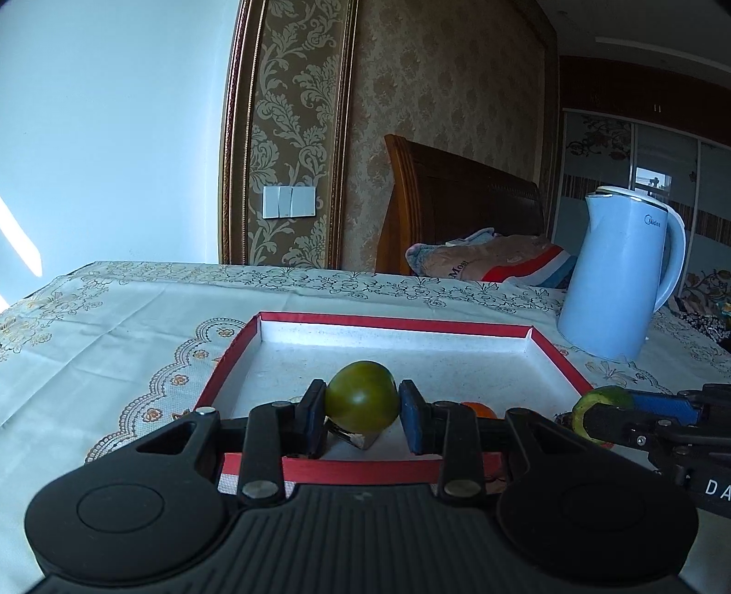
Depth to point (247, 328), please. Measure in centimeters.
32cm or so.
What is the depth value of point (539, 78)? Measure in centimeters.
It's about 218cm away.
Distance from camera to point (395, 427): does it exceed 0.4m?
no
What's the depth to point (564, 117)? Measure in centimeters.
Estimated at 292cm.
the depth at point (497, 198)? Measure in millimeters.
It's about 1816mm away.
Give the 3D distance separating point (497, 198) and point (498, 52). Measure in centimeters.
They're about 99cm apart.
